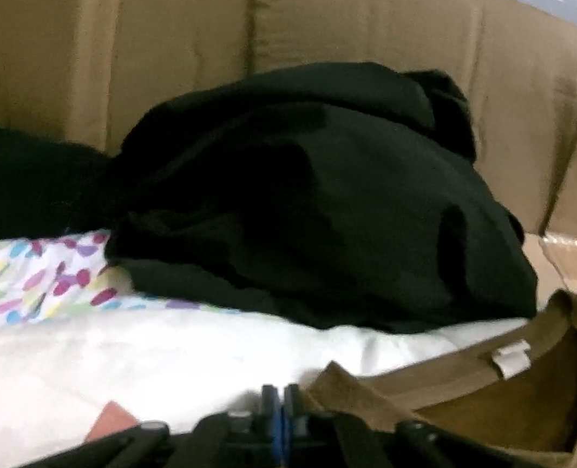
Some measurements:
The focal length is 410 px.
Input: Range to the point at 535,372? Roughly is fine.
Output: Looks like 19 centimetres.
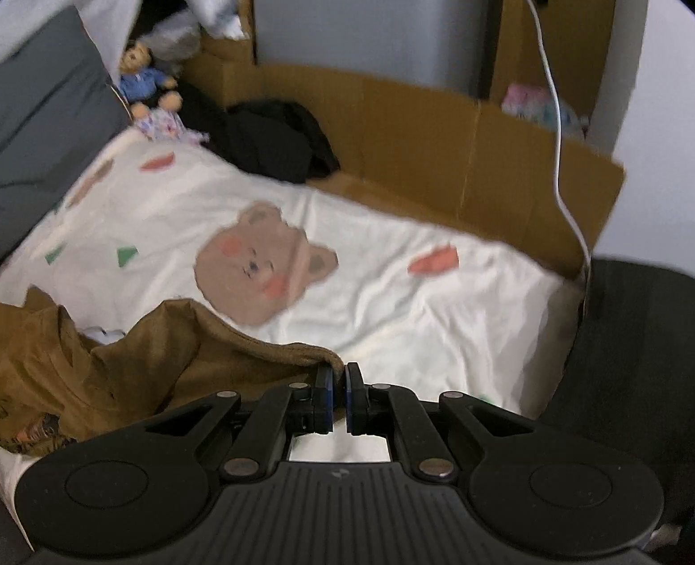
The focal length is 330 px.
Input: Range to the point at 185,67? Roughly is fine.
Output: Looks like 72 centimetres.
